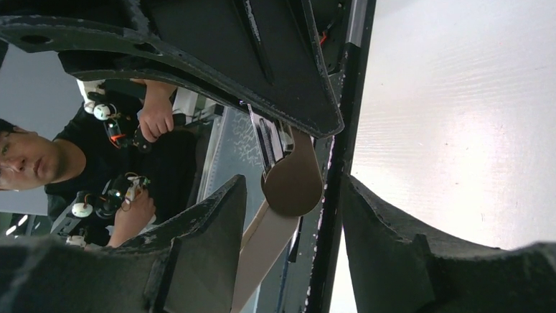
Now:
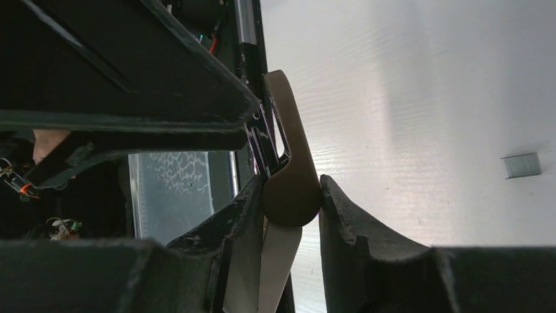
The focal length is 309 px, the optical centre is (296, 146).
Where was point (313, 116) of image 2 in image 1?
[399, 112]
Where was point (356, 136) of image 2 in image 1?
[437, 133]
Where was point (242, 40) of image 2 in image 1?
[349, 40]
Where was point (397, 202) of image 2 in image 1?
[464, 196]
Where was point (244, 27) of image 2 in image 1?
[353, 30]
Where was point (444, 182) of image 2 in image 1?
[517, 184]
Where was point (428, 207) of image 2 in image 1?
[495, 205]
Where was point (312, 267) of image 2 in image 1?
hidden
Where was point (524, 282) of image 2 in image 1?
on the gripper
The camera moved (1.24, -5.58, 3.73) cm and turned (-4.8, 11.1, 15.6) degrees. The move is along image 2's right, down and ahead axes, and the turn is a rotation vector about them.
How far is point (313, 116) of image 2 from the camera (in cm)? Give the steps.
Same point in image 1: (399, 112)
Lens distortion: small
With the camera's turn undone = (399, 112) rotated by (4.8, -11.1, -15.6) degrees = (322, 70)
Parallax in y = 70 - 116 = -46 px
Pixels from centre = 70 - 146 = -76 px
Depth = (focal length · move down - pixels from centre · move ahead) / parallax = (309 · (-5.58) - (-76) · 3.73) / (-46) = (-1724.22 - (-283.48)) / (-46) = -1440.74 / (-46) = 31.3 cm
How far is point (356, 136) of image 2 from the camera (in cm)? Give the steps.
Same point in image 1: (437, 133)
Lens distortion: small
With the camera's turn undone = (437, 133) rotated by (4.8, -11.1, -15.6) degrees = (360, 81)
Parallax in y = 81 - 136 = -55 px
Pixels from centre = 81 - 146 = -65 px
Depth = (focal length · move down - pixels from centre · move ahead) / parallax = (309 · (-5.58) - (-65) · 3.73) / (-55) = (-1724.22 - (-242.45)) / (-55) = -1481.77 / (-55) = 26.9 cm
